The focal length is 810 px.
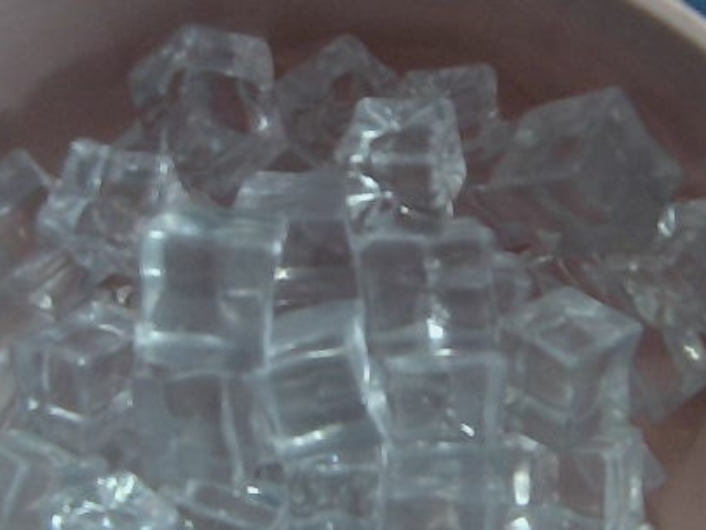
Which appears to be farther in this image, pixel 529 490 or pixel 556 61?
pixel 529 490

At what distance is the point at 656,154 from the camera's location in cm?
13.9

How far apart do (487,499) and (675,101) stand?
83mm

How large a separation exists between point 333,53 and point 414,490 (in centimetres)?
8.6

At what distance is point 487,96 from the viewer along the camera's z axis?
15.2 centimetres

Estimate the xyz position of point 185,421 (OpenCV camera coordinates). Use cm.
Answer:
(-3.1, 2.9, 15.3)

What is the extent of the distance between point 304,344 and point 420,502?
4.0 cm

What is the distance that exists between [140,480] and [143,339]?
34 mm

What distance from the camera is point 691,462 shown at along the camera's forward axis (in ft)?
0.586

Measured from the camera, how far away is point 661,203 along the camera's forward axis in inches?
5.56

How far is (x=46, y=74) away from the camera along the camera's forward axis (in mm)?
139

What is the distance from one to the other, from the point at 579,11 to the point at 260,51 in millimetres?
66

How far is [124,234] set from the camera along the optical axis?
5.43 inches

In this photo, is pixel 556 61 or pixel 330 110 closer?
pixel 556 61

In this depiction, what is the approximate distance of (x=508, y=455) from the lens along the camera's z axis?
158 mm

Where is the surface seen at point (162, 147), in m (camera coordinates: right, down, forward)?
(-0.035, -0.022, 0.148)

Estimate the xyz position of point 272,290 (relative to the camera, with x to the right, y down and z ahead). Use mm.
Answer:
(-14, 4, 138)

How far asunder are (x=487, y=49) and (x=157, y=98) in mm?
61

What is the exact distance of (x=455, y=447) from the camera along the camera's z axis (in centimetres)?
15.5

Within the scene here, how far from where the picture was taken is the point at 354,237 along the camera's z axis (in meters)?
0.144
